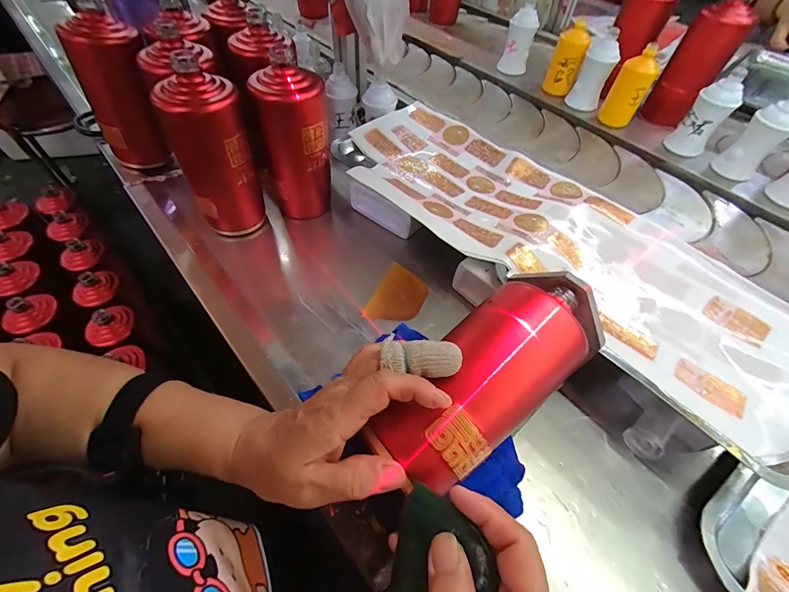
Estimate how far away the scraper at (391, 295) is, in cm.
41.2
